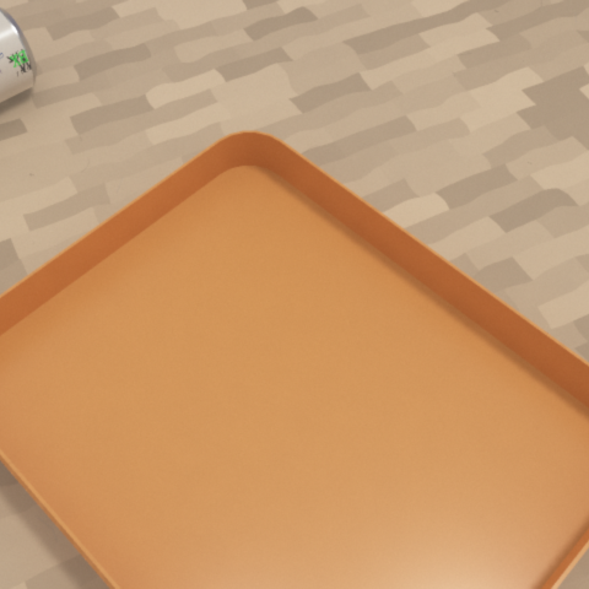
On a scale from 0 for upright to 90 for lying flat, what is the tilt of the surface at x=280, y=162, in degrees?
0°
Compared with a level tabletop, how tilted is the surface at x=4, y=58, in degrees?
60°
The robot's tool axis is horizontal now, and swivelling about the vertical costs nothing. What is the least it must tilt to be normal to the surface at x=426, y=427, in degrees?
90°
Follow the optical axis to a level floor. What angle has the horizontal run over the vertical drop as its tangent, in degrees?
33°
